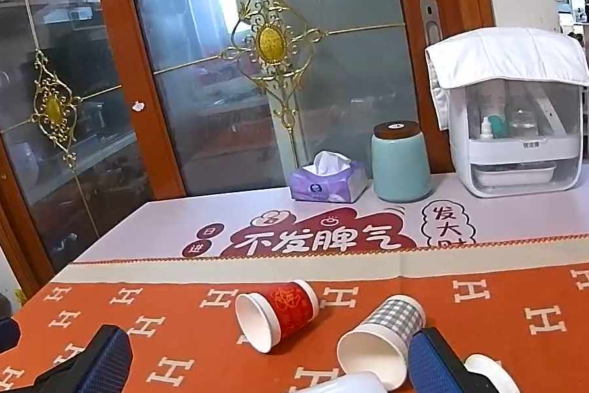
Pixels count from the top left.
> From where the camera stands, is the purple tissue box or the red cup closer? Return JSON.
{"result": "red cup"}
> What's the straight distance from the red cup at column 271, row 315 over to the purple tissue box at column 341, row 187, in mm? Return JSON.
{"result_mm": 422}
> Compute the real length of the red cup. (Unit: mm) Return JSON.
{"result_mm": 99}
